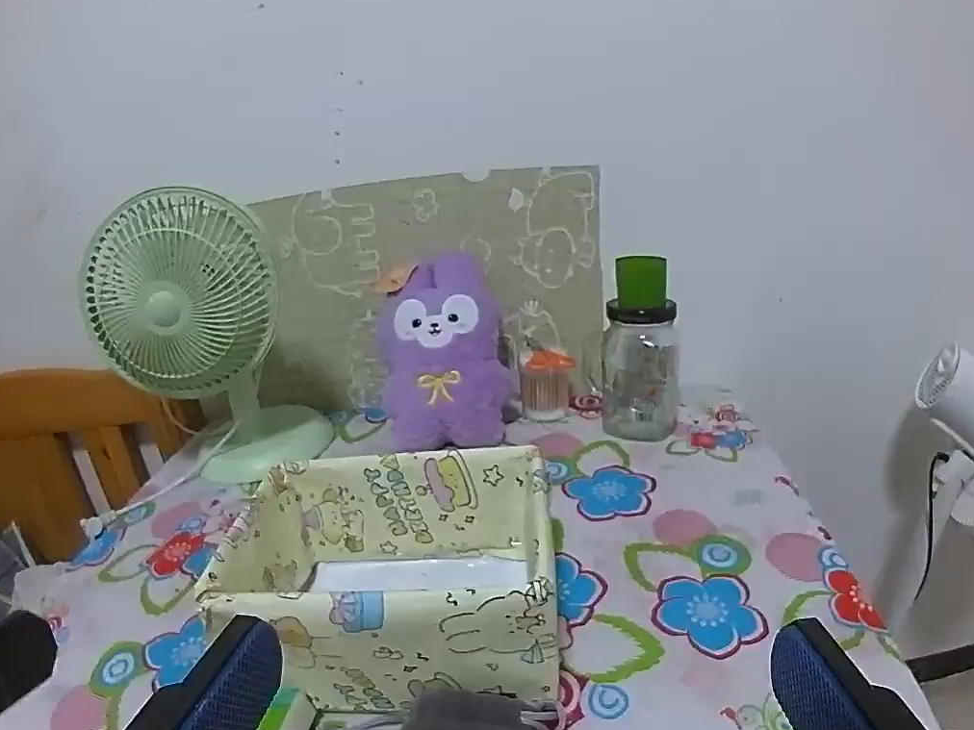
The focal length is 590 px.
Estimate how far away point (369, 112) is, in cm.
58.6
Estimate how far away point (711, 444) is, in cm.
59.8
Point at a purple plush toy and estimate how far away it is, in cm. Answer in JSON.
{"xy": [446, 390], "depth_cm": 60.0}
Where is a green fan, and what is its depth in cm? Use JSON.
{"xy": [179, 278], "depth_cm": 45.4}
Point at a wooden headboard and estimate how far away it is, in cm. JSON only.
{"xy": [24, 447], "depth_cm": 74.6}
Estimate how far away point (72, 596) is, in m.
0.42
